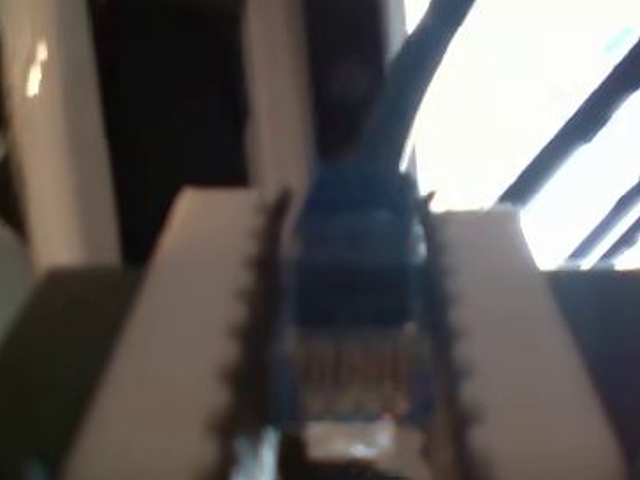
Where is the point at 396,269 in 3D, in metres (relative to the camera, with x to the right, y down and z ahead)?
(0.007, 0.003, 0.100)

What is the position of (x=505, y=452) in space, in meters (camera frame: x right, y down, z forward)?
(0.012, 0.014, 0.072)

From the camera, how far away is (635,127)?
2607mm

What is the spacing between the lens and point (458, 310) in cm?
9.1

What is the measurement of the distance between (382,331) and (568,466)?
0.033 meters

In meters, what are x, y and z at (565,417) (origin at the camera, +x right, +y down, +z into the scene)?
(0.017, 0.013, 0.075)

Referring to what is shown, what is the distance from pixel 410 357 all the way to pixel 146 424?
0.029 meters

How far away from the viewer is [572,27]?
2.605 metres

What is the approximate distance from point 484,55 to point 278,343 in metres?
2.668

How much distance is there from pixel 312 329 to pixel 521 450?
0.033 m

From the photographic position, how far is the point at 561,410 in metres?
0.076

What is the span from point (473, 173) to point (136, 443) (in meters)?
2.728

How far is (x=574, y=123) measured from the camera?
8.596 feet

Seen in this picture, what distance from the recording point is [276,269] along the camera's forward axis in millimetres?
104

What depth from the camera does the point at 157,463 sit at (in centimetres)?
7.2

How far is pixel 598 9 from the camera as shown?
2.577 meters

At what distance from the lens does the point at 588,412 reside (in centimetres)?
7.6

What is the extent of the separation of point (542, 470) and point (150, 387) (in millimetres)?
30
